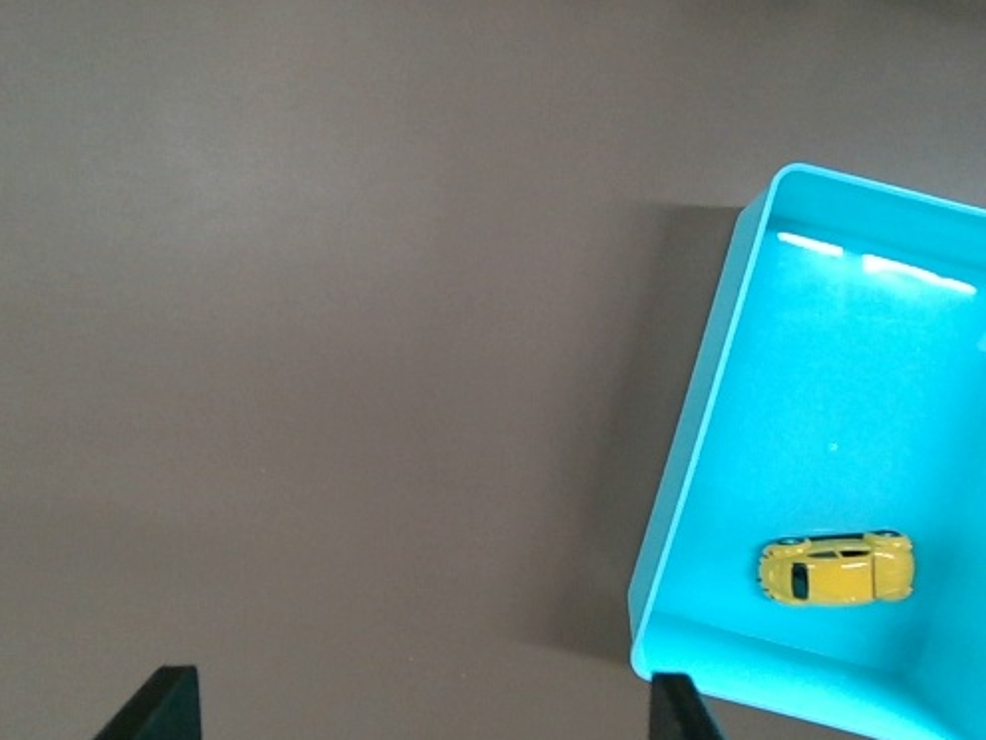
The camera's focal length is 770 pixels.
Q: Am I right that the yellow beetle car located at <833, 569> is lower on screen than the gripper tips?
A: No.
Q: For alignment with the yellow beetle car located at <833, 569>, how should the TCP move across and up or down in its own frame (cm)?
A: Right by 25.6 cm, then down by 9.3 cm.
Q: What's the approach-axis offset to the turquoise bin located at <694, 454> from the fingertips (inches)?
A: 11.7 in.
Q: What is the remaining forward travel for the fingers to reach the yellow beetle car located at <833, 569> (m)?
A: 0.352 m.
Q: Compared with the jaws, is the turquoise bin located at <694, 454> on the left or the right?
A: Right.
